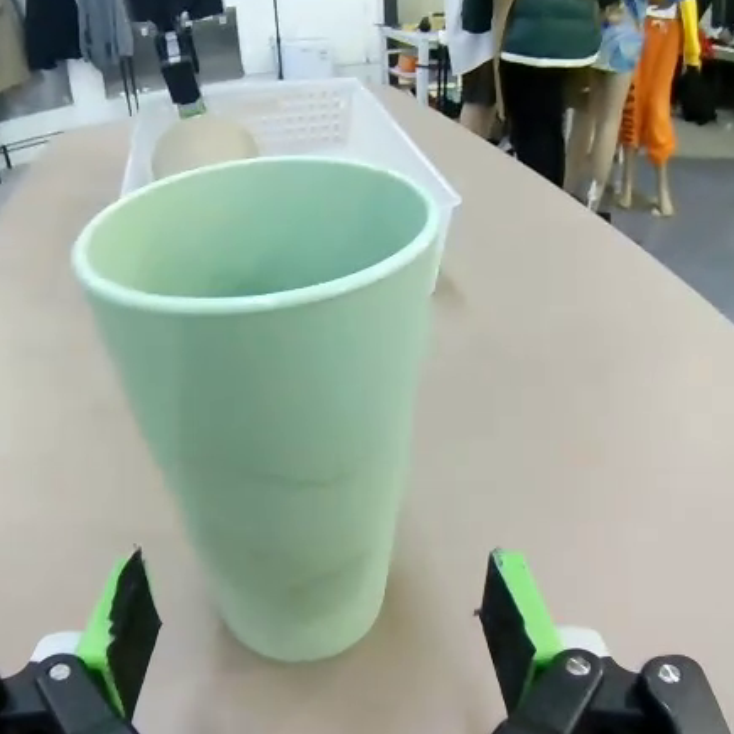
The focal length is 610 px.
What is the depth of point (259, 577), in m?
0.171
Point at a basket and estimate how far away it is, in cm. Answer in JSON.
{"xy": [331, 115], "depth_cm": 56.8}
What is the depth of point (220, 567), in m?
0.177
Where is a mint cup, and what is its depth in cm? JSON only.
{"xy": [223, 363], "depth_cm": 11.6}
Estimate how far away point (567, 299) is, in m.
0.398
